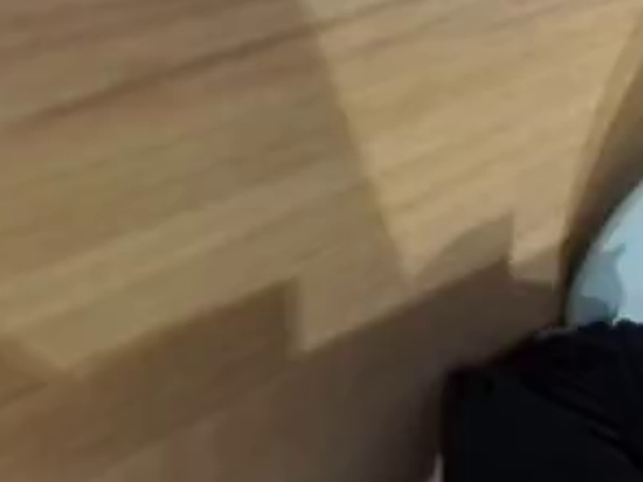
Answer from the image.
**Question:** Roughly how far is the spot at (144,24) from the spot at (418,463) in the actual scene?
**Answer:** 11.4 cm

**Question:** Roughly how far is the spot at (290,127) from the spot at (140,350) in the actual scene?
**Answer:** 3.2 cm

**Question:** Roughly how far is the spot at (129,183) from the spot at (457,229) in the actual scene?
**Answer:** 6.7 cm

